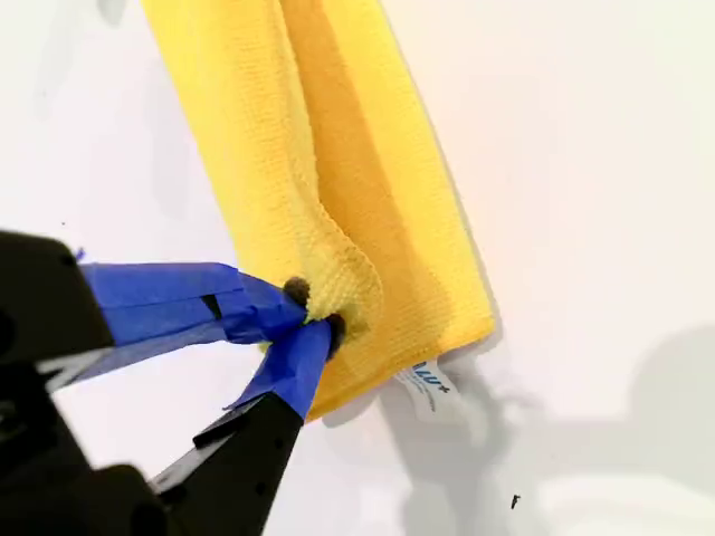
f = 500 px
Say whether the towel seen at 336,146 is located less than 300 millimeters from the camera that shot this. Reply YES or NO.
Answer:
YES
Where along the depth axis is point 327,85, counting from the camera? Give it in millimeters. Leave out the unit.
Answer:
178
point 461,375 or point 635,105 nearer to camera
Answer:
point 635,105
